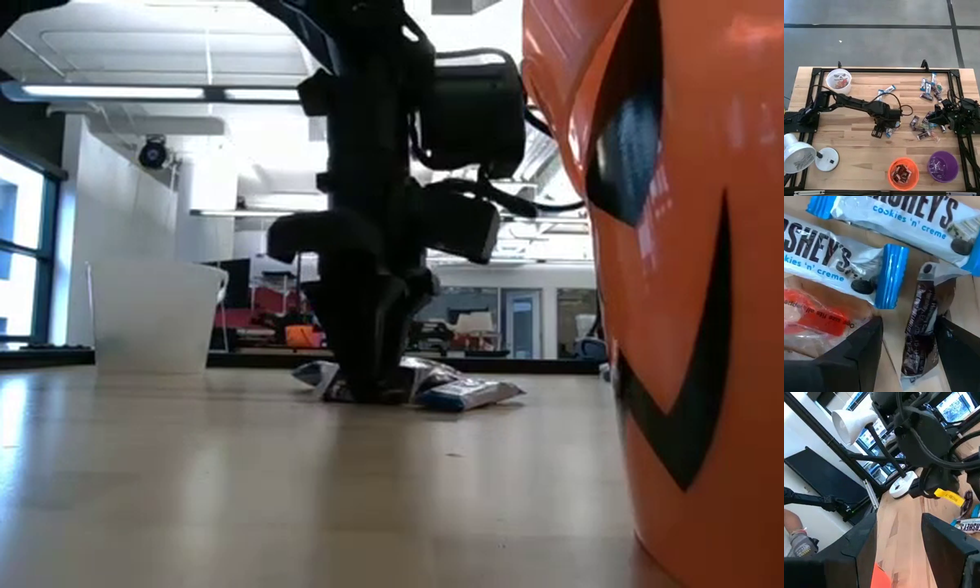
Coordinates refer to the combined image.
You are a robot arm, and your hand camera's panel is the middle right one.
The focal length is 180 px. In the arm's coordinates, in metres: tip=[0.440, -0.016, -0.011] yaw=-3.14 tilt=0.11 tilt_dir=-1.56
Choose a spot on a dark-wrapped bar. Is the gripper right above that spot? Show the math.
Dark-wrapped bar: pixel (920, 331)
Where the gripper would land: (910, 326)
Error right in the picture ≈ 0.003 m
Error up in the picture ≈ 0.004 m
Picture right, in the arm's axes = (cos(yaw), sin(yaw)) = (cos(-3.14), sin(-3.14)) = (-1.000, -0.002)
Picture up, in the arm's axes = (-sin(yaw), cos(yaw)) = (0.002, -1.000)
Move = error right × picture right + error up × picture up = 0.003 × (-1.000, -0.002) + 0.004 × (0.002, -1.000) = (-0.003, -0.004) m
Goal = tip + move = (0.440, -0.016) + (-0.003, -0.004) = (0.437, -0.020) m
Length of the move = √((-0.003)² + (-0.004)²) = 0.005 m
Lined up (within 0.02 m)? 0.005 < 0.02, so yes
